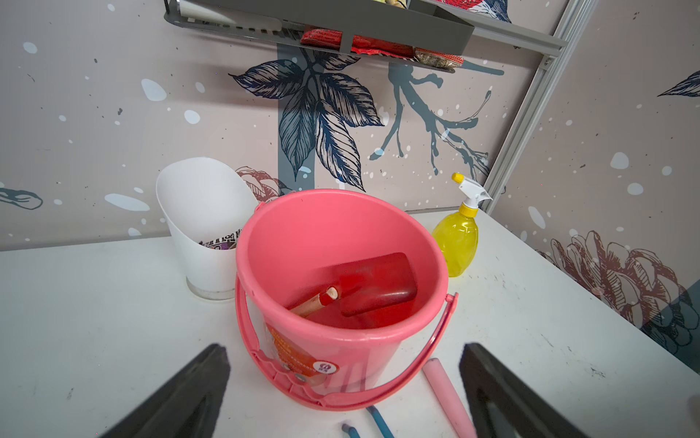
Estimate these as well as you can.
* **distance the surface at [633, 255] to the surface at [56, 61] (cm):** 107.6
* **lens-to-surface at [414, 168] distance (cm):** 69.6
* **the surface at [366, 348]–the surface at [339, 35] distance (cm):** 32.6
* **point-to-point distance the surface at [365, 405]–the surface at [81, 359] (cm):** 34.1
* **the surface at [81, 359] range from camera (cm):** 29.1
